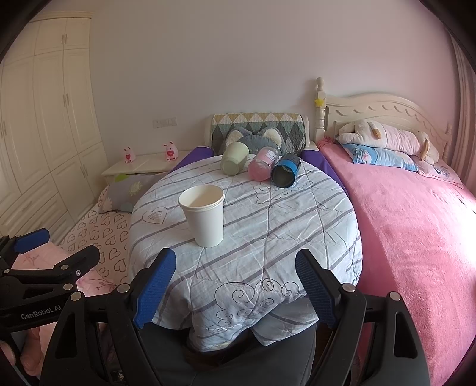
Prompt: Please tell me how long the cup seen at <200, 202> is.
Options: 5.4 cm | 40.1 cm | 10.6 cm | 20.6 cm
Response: 10.6 cm

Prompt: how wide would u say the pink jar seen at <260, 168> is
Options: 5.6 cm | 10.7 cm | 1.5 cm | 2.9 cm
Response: 5.6 cm

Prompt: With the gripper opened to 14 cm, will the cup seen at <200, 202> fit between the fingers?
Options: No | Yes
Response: Yes

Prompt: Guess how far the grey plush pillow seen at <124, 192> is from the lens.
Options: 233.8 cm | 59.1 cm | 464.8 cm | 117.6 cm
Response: 117.6 cm

